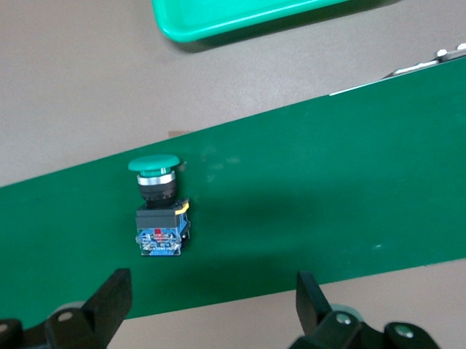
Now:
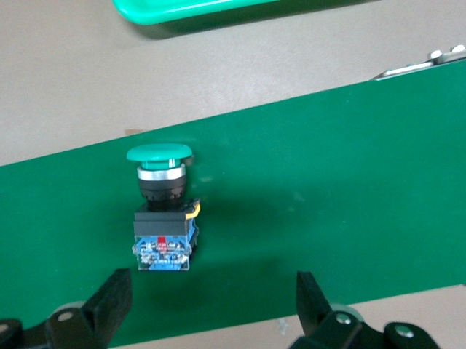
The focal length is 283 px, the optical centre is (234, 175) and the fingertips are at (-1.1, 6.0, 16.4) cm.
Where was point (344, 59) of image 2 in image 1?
[360, 60]
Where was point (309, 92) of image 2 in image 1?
[327, 92]
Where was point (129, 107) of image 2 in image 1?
[172, 112]
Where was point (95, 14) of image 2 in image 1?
[143, 35]
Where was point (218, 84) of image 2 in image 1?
[247, 88]
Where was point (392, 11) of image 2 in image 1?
[403, 13]
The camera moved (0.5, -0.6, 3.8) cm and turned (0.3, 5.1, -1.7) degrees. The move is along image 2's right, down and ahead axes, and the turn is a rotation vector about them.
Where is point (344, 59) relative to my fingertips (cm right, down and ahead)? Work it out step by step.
Same point in image 1: (360, 60)
Lens distortion: small
Corrected for the turn = (360, 60) rotated by (-0.3, -5.1, 1.7) degrees = (334, 69)
Parallax in x = 334 - 344 = -10 px
Pixels from centre = 334 - 234 = 100 px
Depth = (focal length * move right - pixels from centre * move ahead) / parallax = (283 * 0.5 - 100 * 3.8) / (-10) = (141.5 - 380) / (-10) = -238.5 / (-10) = 23.9 cm
Right of the camera ≈ 9.3 cm
Down from the camera ≈ -9.9 cm
Offset = (right, down, depth) - fingertips = (9.3, -9.9, 23.9) - (-1.1, 6.0, 16.4) = (10.4, -15.9, 7.5) cm
Between the fingers? no
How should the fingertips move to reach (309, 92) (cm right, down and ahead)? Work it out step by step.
Same point in image 1: (327, 92)
Lens distortion: small
Corrected for the turn = (327, 92) rotated by (-0.3, -5.1, 1.7) degrees = (302, 98)
Parallax in x = 302 - 309 = -7 px, too small to triangulate
Depth ≈ 25.1 cm
Right of the camera = (x - centre x) * depth / focal length = (309 - 234) * 25.1 / 283 = 6.7 cm
Down from the camera = (y - centre y) * depth / focal length = (92 - 175) * 25.1 / 283 = -7.4 cm
Offset = (right, down, depth) - fingertips = (6.7, -7.4, 25.1) - (-1.1, 6.0, 16.4) = (7.8, -13.4, 8.7) cm
Between the fingers? no
